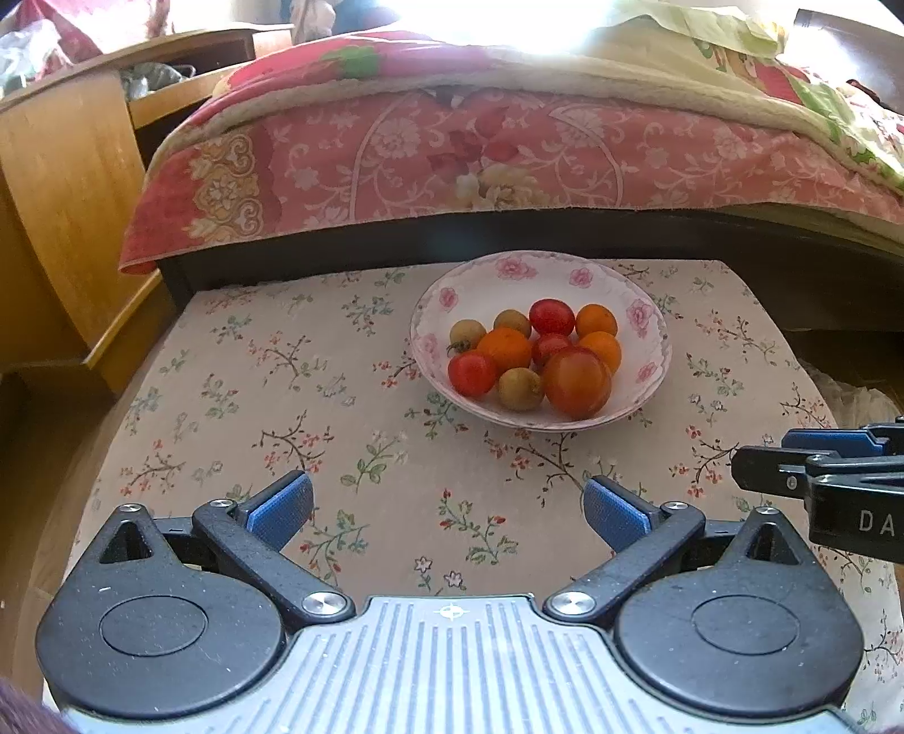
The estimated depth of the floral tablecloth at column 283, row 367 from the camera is 312 millimetres.
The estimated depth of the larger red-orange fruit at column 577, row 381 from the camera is 232 millimetres.
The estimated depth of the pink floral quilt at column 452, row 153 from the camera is 330 millimetres.
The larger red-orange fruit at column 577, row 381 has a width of 42 millimetres.
